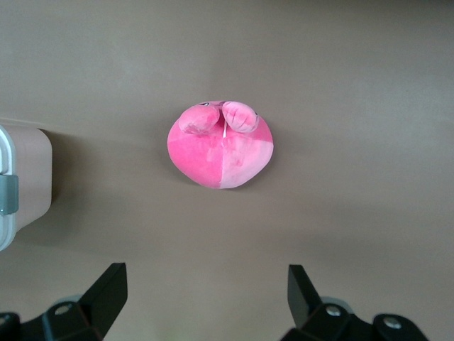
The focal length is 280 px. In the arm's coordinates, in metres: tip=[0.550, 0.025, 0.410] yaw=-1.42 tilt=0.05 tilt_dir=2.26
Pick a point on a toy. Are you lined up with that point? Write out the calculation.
Toy: pixel (220, 142)
Where the gripper would land: (228, 181)
Offset right in the image: about -0.010 m
Offset up in the image: about 0.066 m
Image right, in the arm's axes = (cos(yaw), sin(yaw)) = (cos(-1.42), sin(-1.42)) = (0.150, -0.989)
Image up, in the arm's axes = (-sin(yaw), cos(yaw)) = (0.989, 0.150)
Move = offset right * image right + offset up * image up = -0.010 * (0.150, -0.989) + 0.066 * (0.989, 0.150) = (0.064, 0.020) m
Target = tip + move = (0.550, 0.025) + (0.064, 0.020) = (0.614, 0.045) m
Length of the move = sqrt(0.064^2 + 0.020^2) = 0.067 m
Lined up (within 0.02 m)? 0.067 >= 0.02, so no
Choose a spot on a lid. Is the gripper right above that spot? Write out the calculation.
Lid: pixel (8, 177)
Where the gripper would land: (228, 181)
Offset right in the image: about -0.347 m
Offset up in the image: about 0.016 m
Image right, in the arm's axes = (cos(yaw), sin(yaw)) = (cos(-1.42), sin(-1.42)) = (0.150, -0.989)
Image up, in the arm's axes = (-sin(yaw), cos(yaw)) = (0.989, 0.150)
Move = offset right * image right + offset up * image up = -0.347 * (0.150, -0.989) + 0.016 * (0.989, 0.150) = (-0.036, 0.346) m
Target = tip + move = (0.550, 0.025) + (-0.036, 0.346) = (0.514, 0.371) m
Length of the move = sqrt((-0.036)^2 + 0.346^2) = 0.348 m
Lined up (within 0.02 m)? 0.348 >= 0.02, so no
